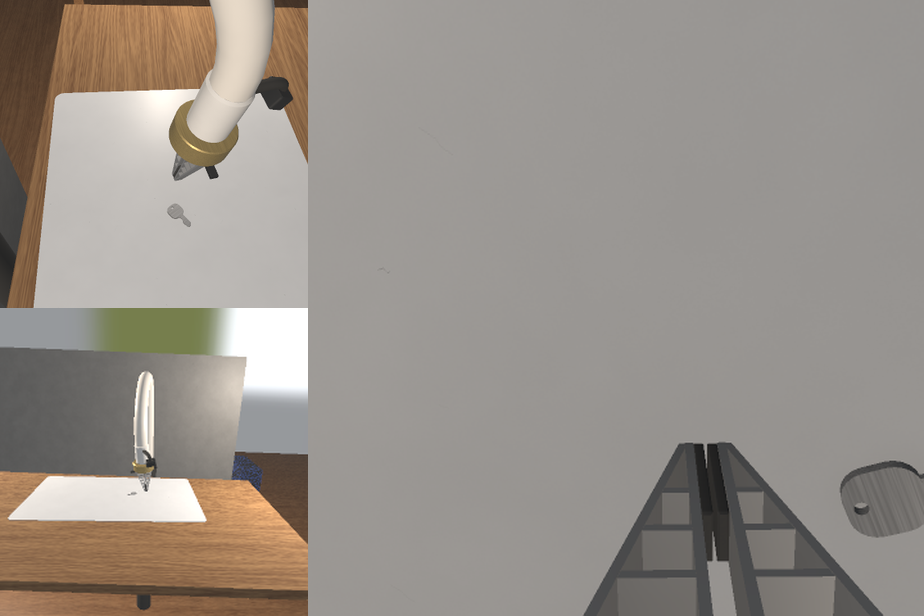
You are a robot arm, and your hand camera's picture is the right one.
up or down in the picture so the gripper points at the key down
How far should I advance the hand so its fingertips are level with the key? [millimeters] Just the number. 8
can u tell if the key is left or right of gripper right
